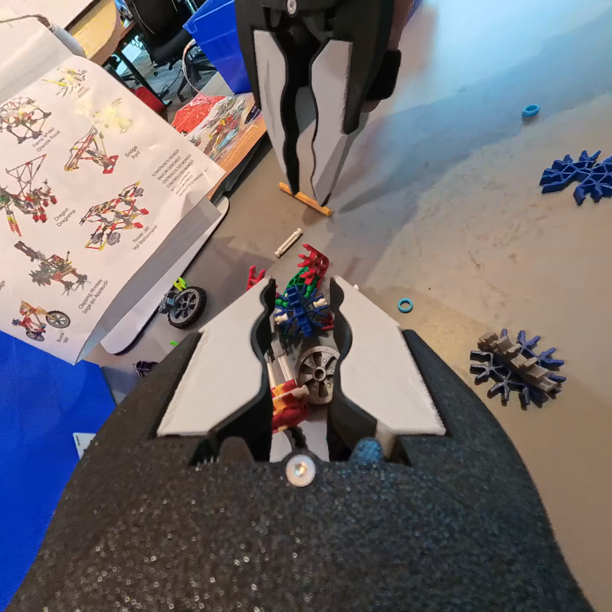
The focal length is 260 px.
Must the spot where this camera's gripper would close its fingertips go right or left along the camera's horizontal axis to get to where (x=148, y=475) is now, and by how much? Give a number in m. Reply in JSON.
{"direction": "left", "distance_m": 0.033}

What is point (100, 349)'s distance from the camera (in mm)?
296

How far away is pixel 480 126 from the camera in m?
0.209

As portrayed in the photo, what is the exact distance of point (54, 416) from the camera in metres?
0.182

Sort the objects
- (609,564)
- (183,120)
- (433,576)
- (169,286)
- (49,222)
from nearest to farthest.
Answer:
(433,576) → (609,564) → (49,222) → (169,286) → (183,120)

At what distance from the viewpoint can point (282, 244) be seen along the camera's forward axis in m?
0.247

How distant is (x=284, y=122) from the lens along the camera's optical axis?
180 mm

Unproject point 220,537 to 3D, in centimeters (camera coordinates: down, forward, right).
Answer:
(3.8, 4.3, -1.4)

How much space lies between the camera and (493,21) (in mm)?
258

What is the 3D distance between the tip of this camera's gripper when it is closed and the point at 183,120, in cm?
54.2

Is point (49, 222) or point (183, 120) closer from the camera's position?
point (49, 222)

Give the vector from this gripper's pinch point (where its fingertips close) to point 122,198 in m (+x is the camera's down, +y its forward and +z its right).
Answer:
(-0.055, 0.017, -0.121)

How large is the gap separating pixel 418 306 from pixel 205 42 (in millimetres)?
512

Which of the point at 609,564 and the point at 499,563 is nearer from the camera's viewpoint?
the point at 499,563

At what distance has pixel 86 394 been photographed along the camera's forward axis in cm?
22.7

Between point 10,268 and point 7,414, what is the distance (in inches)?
3.55

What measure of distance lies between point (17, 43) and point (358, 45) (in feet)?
0.756

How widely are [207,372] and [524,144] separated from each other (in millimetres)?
257

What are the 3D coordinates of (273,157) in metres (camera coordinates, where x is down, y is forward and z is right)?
(-0.186, 0.320, -0.040)

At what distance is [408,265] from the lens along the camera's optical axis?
0.603ft

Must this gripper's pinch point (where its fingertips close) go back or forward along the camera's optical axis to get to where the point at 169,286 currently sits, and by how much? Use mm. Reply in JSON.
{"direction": "forward", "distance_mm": 136}

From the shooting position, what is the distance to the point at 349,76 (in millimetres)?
139

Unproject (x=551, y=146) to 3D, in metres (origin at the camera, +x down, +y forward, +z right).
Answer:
(-0.110, 0.177, 0.169)

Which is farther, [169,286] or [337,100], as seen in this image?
[169,286]

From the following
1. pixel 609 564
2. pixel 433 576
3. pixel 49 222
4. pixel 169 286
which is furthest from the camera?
pixel 169 286

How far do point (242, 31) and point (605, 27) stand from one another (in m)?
0.278

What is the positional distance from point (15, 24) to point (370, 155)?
27.5cm
